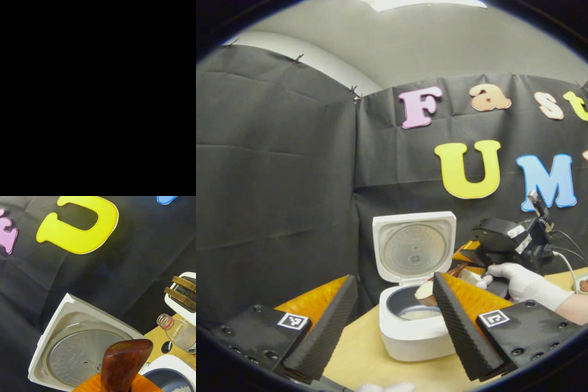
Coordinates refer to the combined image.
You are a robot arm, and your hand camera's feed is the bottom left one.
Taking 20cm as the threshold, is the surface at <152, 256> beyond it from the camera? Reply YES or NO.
YES

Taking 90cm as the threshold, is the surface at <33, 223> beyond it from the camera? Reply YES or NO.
NO

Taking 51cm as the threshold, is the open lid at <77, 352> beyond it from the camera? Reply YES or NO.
NO

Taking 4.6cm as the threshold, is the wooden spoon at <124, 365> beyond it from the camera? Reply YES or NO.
YES

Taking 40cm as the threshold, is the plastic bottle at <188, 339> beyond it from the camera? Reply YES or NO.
NO

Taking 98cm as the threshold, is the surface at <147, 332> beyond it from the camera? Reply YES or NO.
NO

